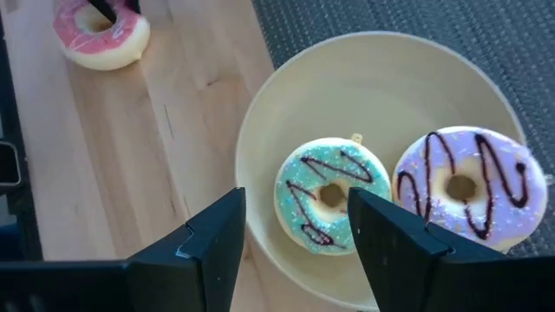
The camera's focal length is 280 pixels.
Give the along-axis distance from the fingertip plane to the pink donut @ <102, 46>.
For the fingertips to be even with the pink donut @ <102, 46>, the arm must advance 173 mm.
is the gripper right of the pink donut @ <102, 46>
yes
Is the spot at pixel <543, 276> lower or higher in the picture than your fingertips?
The spot at pixel <543, 276> is lower in the picture.
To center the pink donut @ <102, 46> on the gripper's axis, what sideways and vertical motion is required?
The in-plane displacement from the gripper axis to the pink donut @ <102, 46> amounts to 167 mm to the left and 60 mm up.
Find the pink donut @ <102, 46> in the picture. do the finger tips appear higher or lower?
The finger tips are lower in the picture.
